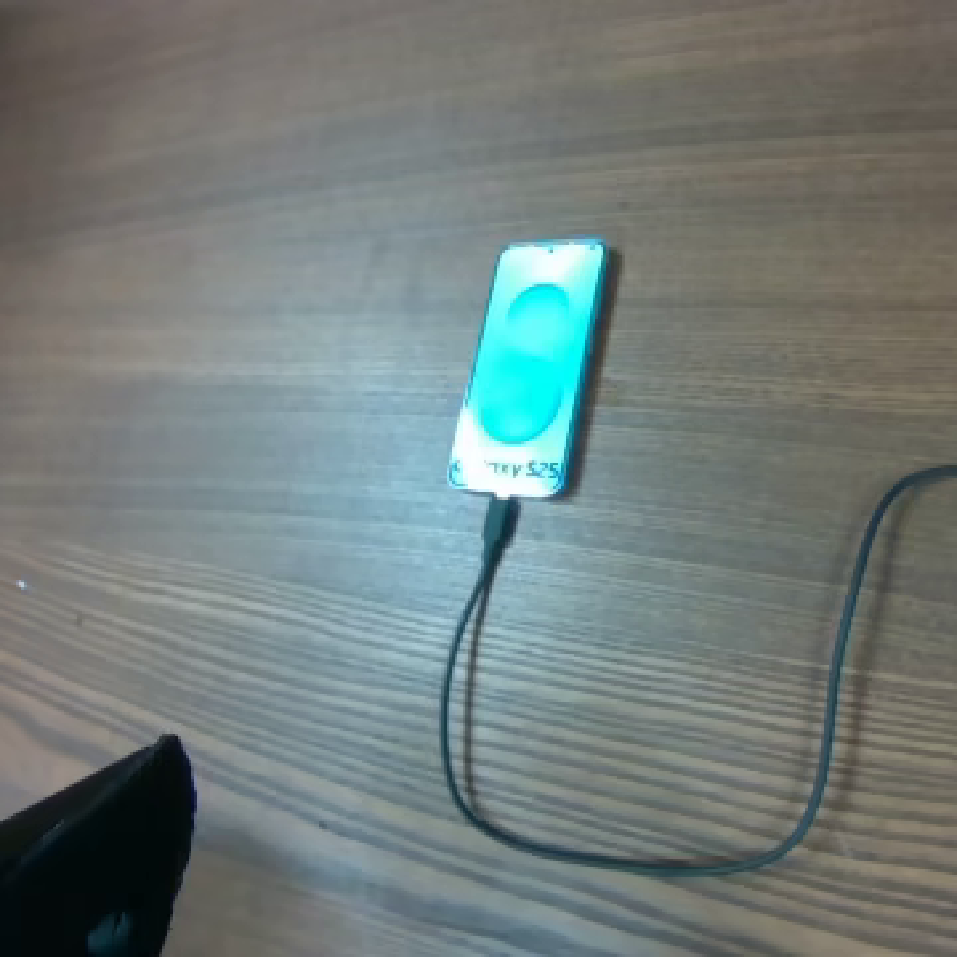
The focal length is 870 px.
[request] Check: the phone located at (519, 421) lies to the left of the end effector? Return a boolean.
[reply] True
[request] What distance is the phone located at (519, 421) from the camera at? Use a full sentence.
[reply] Along the camera's viewing axis, the phone located at (519, 421) is 0.457 meters out.
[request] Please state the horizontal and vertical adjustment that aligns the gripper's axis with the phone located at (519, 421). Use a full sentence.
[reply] The in-plane displacement from the gripper axis to the phone located at (519, 421) amounts to 0.049 meters to the left and 0.092 meters down.
